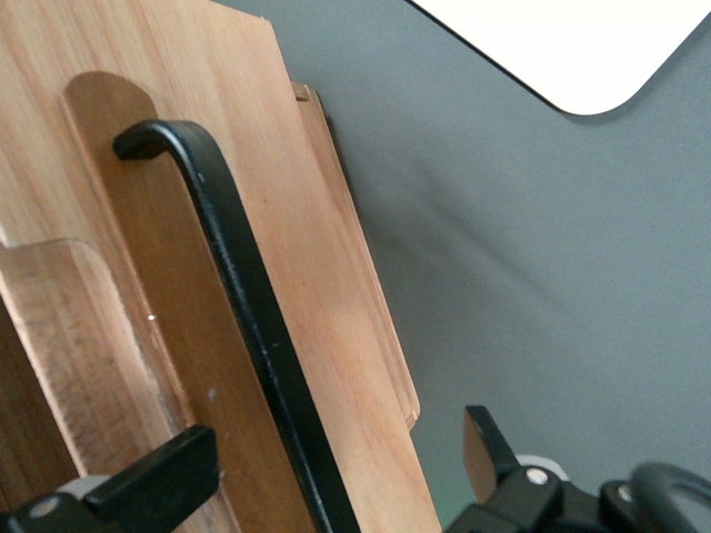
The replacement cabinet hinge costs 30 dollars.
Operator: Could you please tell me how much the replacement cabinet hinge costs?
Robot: 30 dollars
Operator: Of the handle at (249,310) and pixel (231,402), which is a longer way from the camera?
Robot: pixel (231,402)
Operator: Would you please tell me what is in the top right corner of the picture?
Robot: It is a plain, bright white flat shape with a rounded corner.
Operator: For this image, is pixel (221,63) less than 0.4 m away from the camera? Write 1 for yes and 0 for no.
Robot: 1
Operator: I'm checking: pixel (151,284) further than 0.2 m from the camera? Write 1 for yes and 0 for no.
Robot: 0
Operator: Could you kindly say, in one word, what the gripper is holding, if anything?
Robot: Nothing
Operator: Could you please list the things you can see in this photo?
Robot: There is a wooden panel with a bar attached, a grey surface, a bright white shape with a rounded corner, and parts of a gripper.
